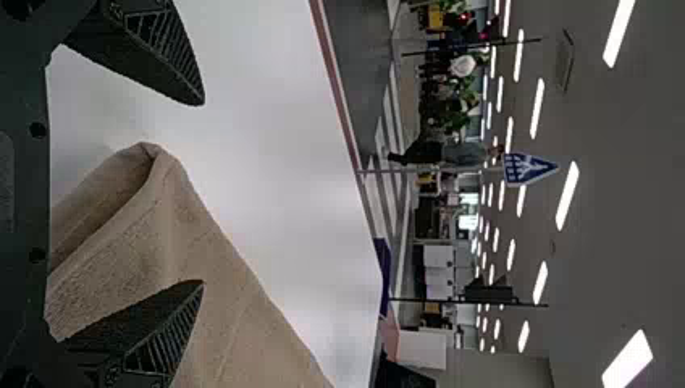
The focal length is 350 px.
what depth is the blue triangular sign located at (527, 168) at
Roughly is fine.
131 inches

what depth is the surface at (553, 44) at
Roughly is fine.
221 inches

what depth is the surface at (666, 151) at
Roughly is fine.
114 inches

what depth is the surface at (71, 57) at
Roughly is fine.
8 inches

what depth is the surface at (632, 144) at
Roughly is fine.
134 inches

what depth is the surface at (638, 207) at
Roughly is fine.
130 inches

